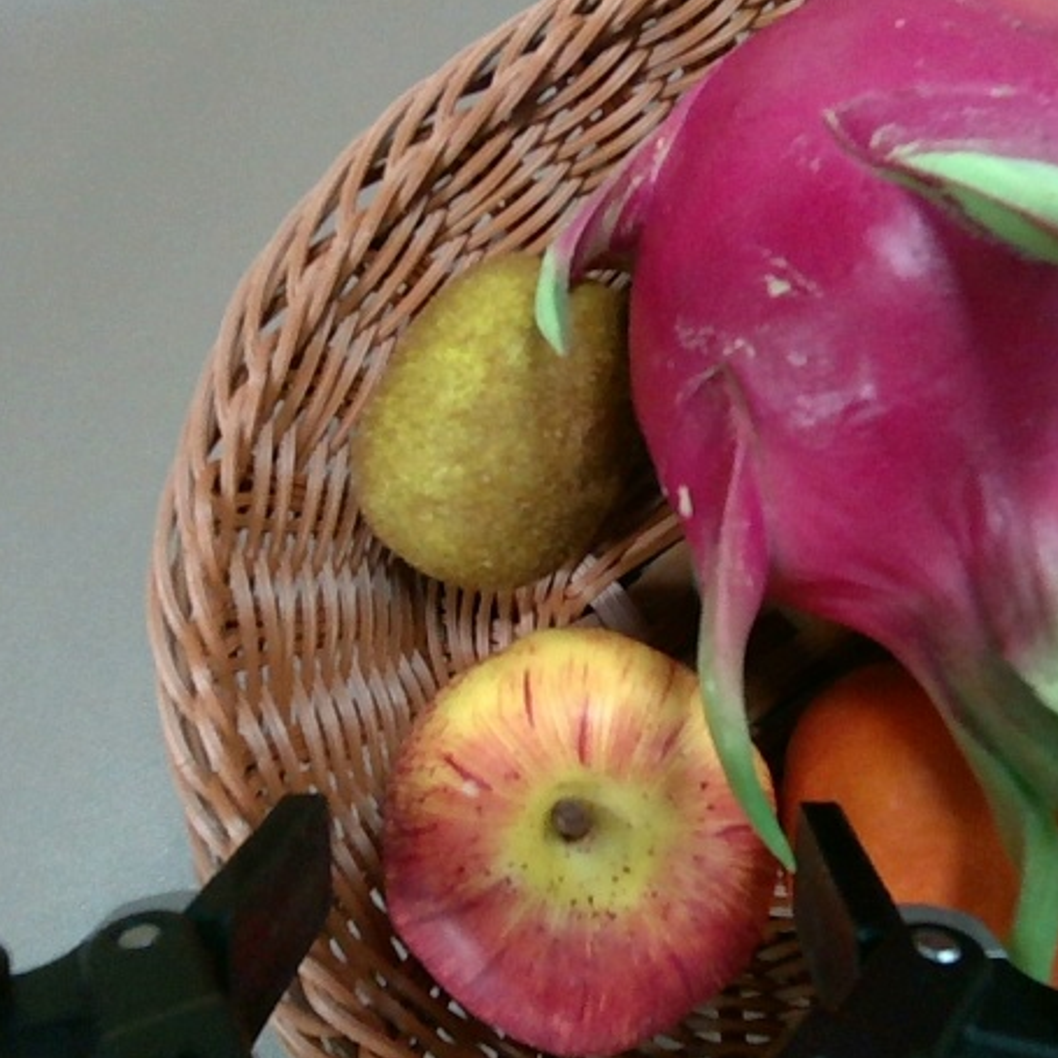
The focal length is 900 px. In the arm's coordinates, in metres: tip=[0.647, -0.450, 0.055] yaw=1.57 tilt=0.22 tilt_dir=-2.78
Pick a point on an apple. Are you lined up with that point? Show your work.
Apple: at (577, 838)
Going straight down, the gripper lands at: (562, 862)
Error right in the picture ~ 0.005 m
Error up in the picture ~ 0.009 m
Picture right, in the arm's axes = (cos(yaw), sin(yaw)) = (cos(1.57), sin(1.57)) = (0.001, 1.000)
Picture up, in the arm's axes = (-sin(yaw), cos(yaw)) = (-1.000, 0.001)
Move = error right * picture right + error up * picture up = 0.005 * (0.001, 1.000) + 0.009 * (-1.000, 0.001) = (-0.009, 0.005) m
New position = tip + move = (0.647, -0.450) + (-0.009, 0.005) = (0.638, -0.445) m
Distance to move = sqrt((-0.009)**2 + 0.005**2) = 0.010 m
Lined up (within 0.02 m)? 0.010 < 0.02, so yes
